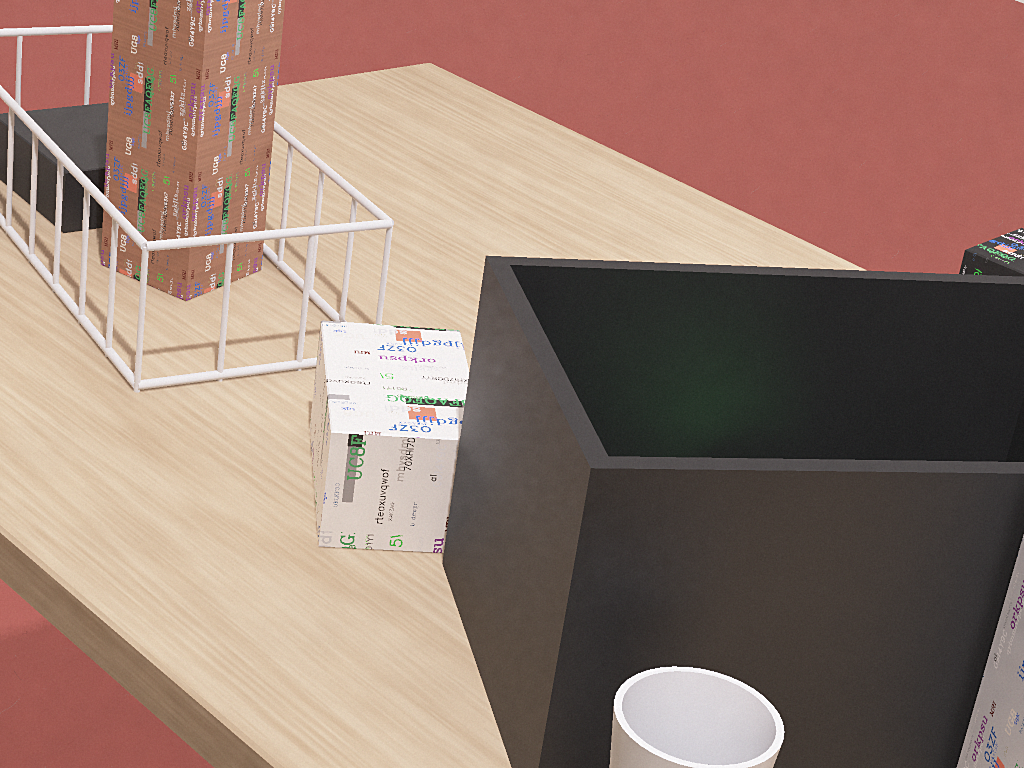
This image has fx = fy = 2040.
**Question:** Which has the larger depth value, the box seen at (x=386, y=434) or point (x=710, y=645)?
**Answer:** the box seen at (x=386, y=434)

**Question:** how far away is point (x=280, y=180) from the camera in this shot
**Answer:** 1.463 m

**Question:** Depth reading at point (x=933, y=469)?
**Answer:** 0.818 m

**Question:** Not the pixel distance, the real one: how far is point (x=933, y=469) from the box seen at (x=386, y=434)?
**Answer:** 0.295 m

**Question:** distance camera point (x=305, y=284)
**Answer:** 1.173 m

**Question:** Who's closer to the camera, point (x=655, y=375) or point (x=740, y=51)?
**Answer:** point (x=655, y=375)

